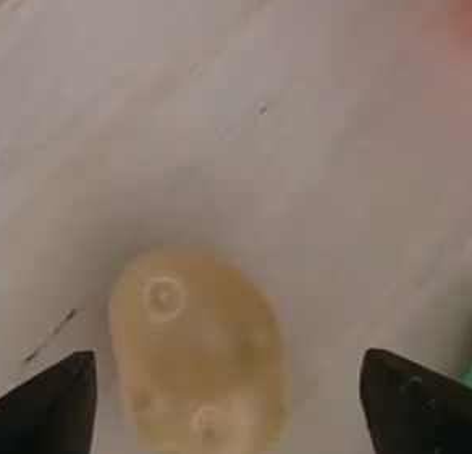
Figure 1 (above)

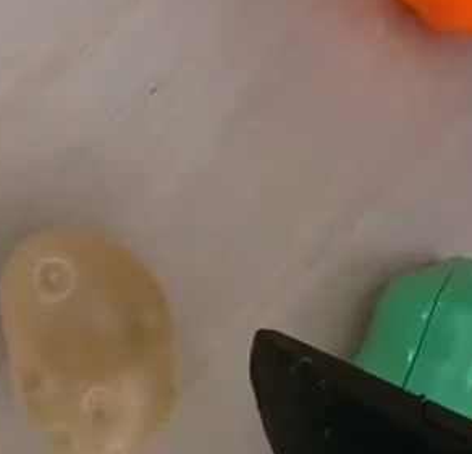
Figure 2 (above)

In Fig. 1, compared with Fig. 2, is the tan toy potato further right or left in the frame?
right
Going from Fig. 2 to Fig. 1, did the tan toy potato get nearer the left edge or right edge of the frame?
right edge
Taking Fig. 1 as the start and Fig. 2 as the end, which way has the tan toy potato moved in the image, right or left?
left
